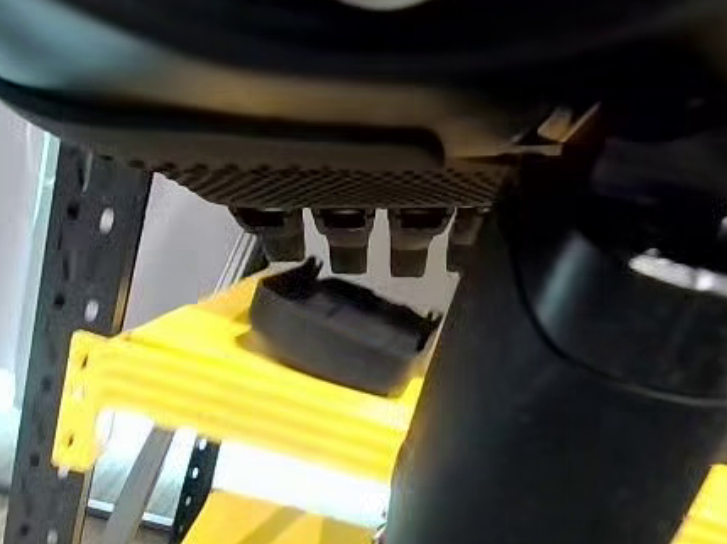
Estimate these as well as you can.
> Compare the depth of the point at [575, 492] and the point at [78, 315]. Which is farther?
The point at [78, 315].
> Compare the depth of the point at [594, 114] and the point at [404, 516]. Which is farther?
The point at [404, 516].
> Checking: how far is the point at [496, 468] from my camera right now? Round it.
0.08 metres.
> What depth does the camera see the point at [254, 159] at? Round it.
0.07 metres.
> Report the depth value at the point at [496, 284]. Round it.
0.07 metres.
